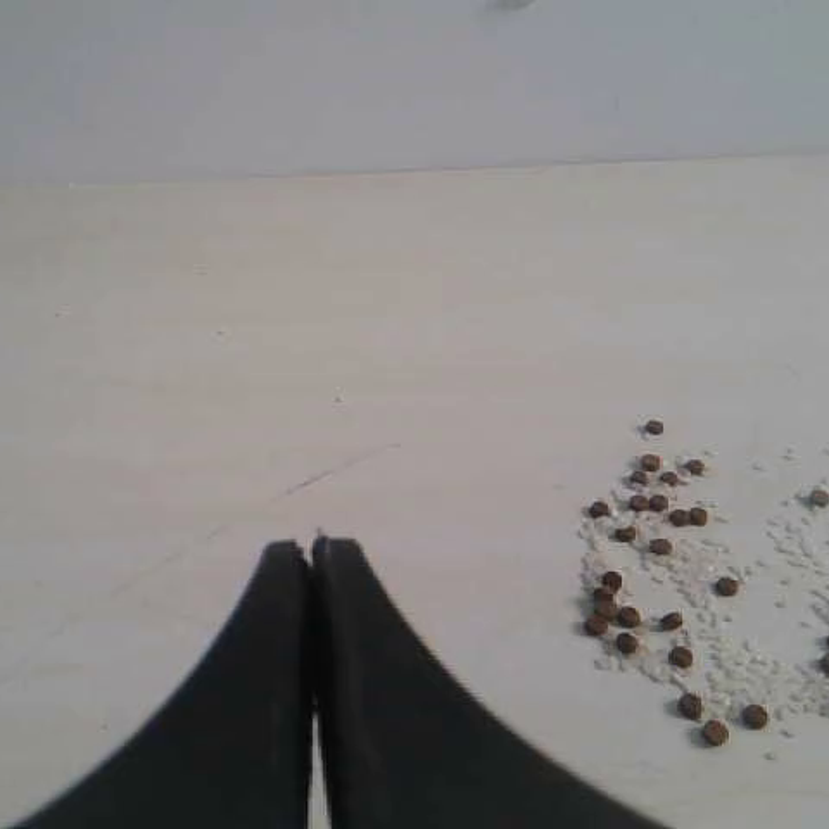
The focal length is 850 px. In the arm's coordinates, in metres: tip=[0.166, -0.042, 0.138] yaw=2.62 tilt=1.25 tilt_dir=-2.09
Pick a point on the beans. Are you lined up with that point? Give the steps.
Beans: pixel (660, 546)
Going straight down, the gripper lands: below the image
Offset right in the image ≈ 0.142 m
Offset up in the image ≈ 0.152 m
Image right, in the arm's axes = (cos(yaw), sin(yaw)) = (cos(2.62), sin(2.62)) = (-0.867, 0.498)
Image up, in the arm's axes = (-sin(yaw), cos(yaw)) = (-0.498, -0.867)
Move = offset right × image right + offset up × image up = 0.142 × (-0.867, 0.498) + 0.152 × (-0.498, -0.867) = (-0.199, -0.061) m
Target = tip + move = (0.166, -0.042) + (-0.199, -0.061) = (-0.033, -0.103) m
Distance to move = √((-0.199)² + (-0.061)²) = 0.208 m
Lined up (within 0.02 m)? 0.208 ≥ 0.02, so no
